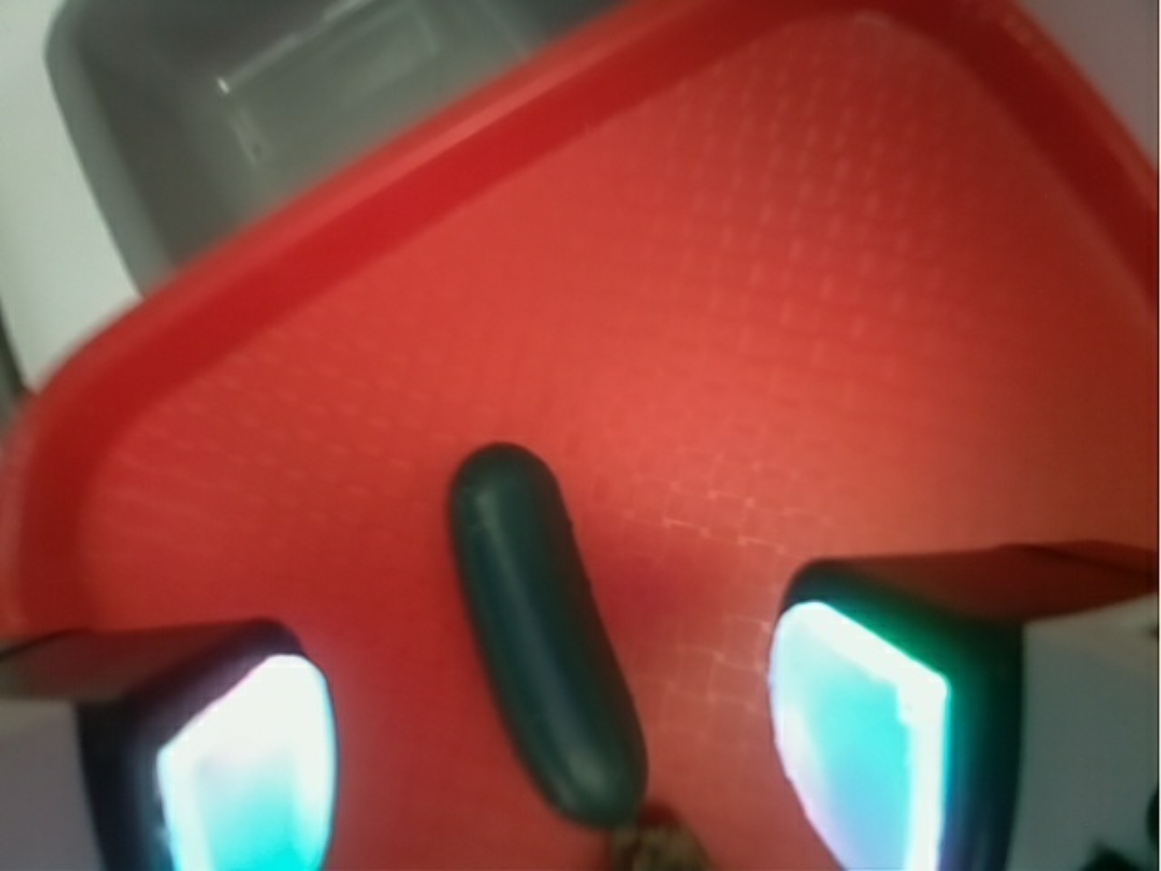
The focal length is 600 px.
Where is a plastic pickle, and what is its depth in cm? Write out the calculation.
Position in the image: (539, 628)
Edge pixels: (477, 452), (608, 829)
Span in the image = √((608 - 477)² + (829 - 452)²) = 399 px
Physical span ≈ 7.2 cm
Depth = focal length × physical span / span in the image = 600 × 7.2 / 399 = 10.8 cm
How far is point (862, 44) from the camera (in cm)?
14.5
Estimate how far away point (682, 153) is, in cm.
14.4
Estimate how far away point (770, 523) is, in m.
0.13
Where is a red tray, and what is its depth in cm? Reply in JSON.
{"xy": [817, 271], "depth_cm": 13.6}
